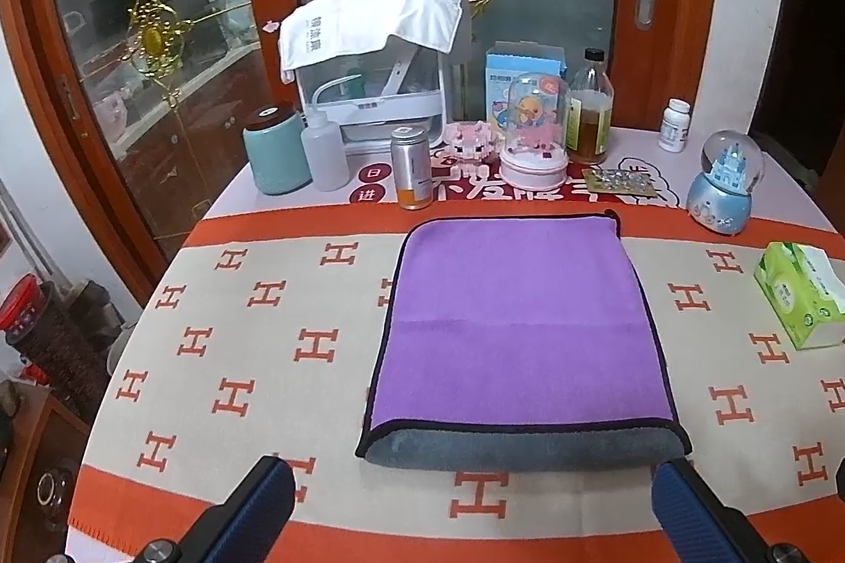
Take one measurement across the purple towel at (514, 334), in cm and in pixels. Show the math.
Actual size ≈ 29.2 cm
Edges: (383, 339), (655, 330)
Size in pixels = √((655 − 383)² + (339 − 330)²) = 272 px
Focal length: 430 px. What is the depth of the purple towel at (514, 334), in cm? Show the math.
Depth = focal length × actual size ÷ size in pixels = 430 × 29.2 ÷ 272 = 46.2 cm
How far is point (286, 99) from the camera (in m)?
0.697
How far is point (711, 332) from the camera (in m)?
0.441
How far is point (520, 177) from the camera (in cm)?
60.1
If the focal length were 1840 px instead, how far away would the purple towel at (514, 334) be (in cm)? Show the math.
Depth = focal length × actual size ÷ size in pixels = 1840 × 29.2 ÷ 272 = 197.5 cm
